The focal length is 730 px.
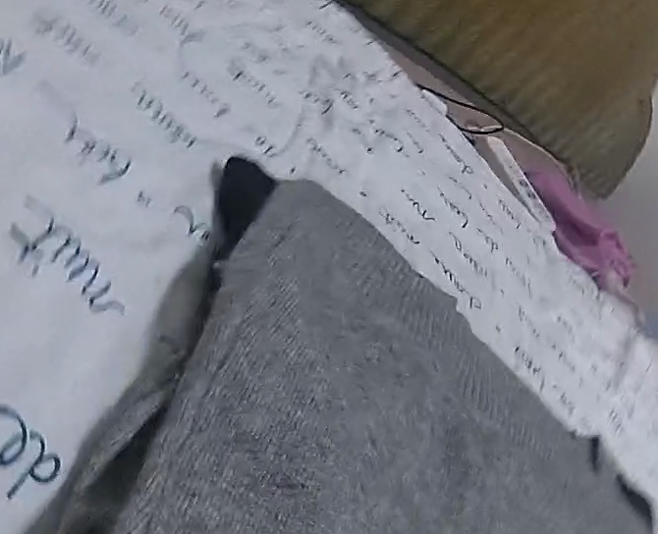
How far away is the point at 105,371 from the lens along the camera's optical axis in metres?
0.199

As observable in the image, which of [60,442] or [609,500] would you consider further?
[609,500]

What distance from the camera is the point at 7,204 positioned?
21.2 centimetres

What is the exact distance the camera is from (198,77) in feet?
1.298

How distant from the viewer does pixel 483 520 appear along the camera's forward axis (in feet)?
0.906

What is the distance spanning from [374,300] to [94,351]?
15.2cm

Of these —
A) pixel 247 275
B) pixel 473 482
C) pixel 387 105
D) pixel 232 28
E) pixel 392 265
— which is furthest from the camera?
pixel 387 105

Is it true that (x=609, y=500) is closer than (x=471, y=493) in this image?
No

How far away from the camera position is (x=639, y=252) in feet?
7.371

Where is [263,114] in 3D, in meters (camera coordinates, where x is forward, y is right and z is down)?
(0.427, -0.036, -0.091)

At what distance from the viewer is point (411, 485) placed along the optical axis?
0.252 m

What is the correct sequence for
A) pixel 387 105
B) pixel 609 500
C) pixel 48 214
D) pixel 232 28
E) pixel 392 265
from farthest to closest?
1. pixel 387 105
2. pixel 232 28
3. pixel 609 500
4. pixel 392 265
5. pixel 48 214

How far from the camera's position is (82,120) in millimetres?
276

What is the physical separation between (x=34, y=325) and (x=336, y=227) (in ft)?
0.597

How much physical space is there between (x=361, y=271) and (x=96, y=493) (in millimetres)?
193

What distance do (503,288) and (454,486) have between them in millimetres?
303

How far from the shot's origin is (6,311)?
0.185 meters

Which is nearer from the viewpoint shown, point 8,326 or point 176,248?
point 8,326

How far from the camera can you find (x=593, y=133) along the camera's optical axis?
1.940 m

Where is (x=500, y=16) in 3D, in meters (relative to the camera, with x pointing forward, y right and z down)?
(1.401, 0.361, -0.511)

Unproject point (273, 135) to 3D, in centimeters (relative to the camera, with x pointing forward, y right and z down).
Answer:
(41.4, -3.0, -7.5)

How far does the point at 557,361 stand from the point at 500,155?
599 mm

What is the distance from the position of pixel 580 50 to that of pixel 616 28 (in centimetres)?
11.8
